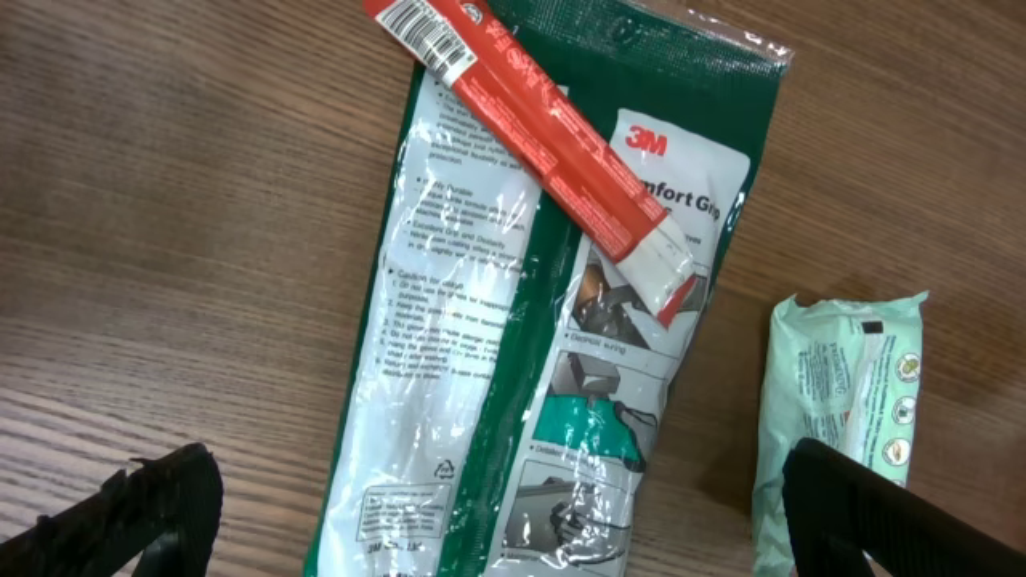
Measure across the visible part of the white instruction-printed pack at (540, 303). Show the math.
Actual span ≈ 12.4 cm
Opposite edges: (375, 264), (690, 340)
Span in the image = √((690 − 375)² + (340 − 264)²) = 324 px
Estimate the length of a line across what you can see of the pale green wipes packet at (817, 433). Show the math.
Actual span ≈ 6.7 cm
Opposite edges: (759, 428), (910, 441)
Span in the image = √((910 − 759)² + (441 − 428)²) = 152 px
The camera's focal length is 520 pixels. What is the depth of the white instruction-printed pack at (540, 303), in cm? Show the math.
Depth = focal length × actual span ÷ span in the image = 520 × 12.4 ÷ 324 = 19.9 cm
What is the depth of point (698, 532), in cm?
23.8
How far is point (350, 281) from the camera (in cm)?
19.5
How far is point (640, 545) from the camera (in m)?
0.234
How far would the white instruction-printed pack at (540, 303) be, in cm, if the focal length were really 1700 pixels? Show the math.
Depth = focal length × actual span ÷ span in the image = 1700 × 12.4 ÷ 324 = 65.1 cm
